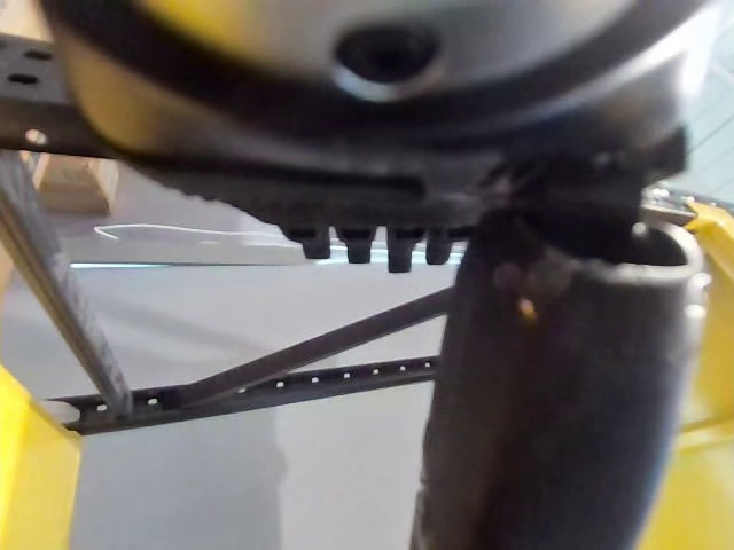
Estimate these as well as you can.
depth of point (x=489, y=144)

Around 4.5 cm.

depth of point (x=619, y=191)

Around 4.6 cm.

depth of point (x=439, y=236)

Around 8.0 cm.

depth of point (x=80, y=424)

Around 44.4 cm.

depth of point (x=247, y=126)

Around 4.5 cm.

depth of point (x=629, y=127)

Around 4.5 cm.

